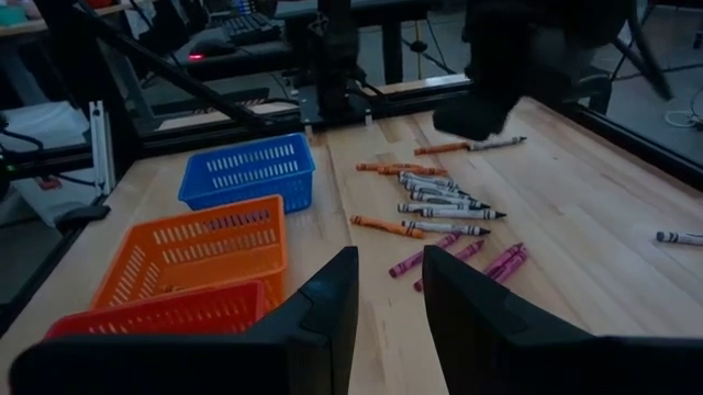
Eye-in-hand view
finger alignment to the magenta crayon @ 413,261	Right: 2in, then down: 5in
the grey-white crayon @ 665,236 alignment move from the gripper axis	Right: 11in, then down: 4in
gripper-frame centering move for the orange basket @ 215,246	Left: 6in, then down: 5in
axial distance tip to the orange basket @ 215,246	9in
